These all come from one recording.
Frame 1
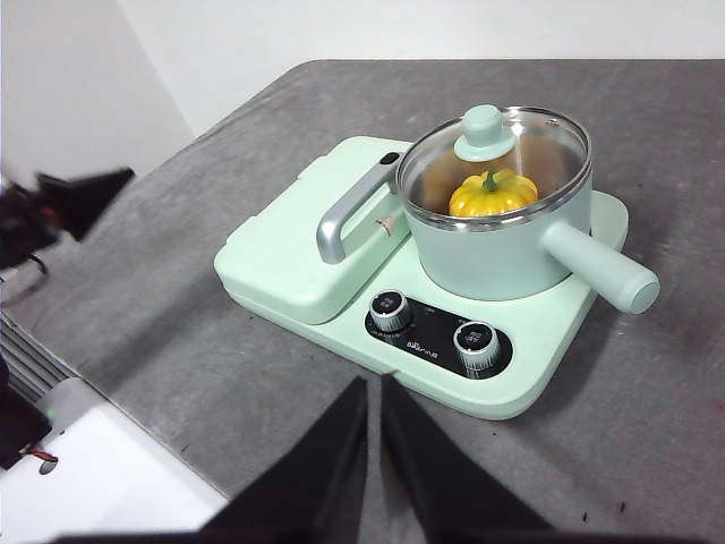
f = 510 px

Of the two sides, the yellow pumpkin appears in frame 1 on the right.
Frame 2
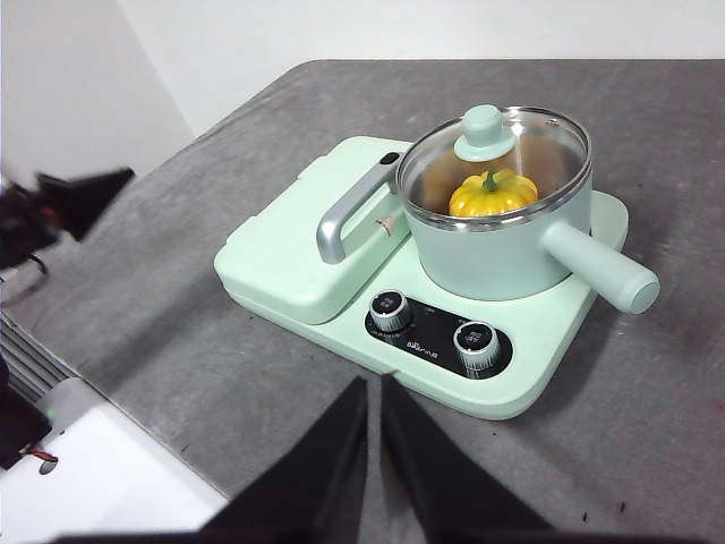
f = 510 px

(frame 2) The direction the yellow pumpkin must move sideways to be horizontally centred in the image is left.
